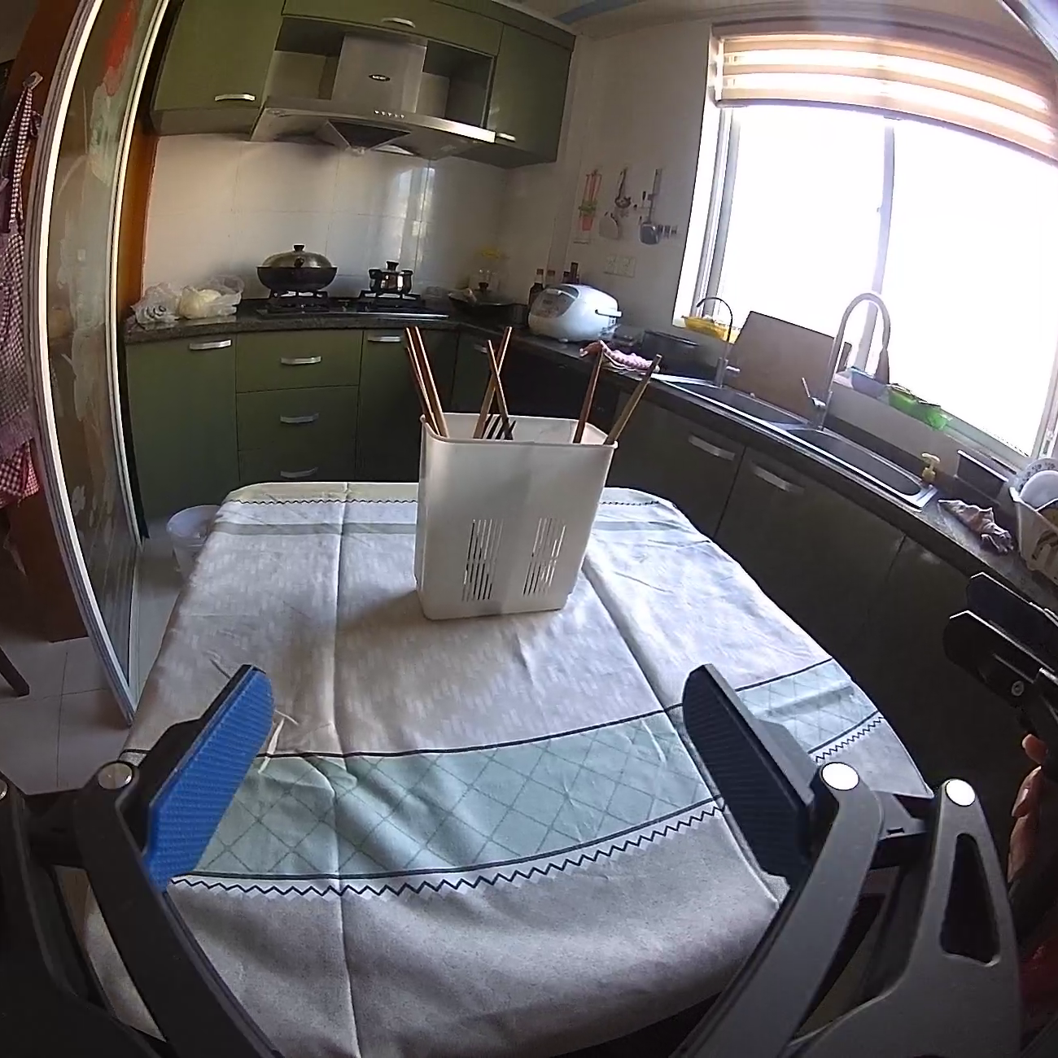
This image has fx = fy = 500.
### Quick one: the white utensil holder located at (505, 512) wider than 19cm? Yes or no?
no

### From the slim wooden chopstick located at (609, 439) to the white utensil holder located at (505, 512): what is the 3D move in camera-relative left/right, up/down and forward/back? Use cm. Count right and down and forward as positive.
-8.0, 5.6, 0.1

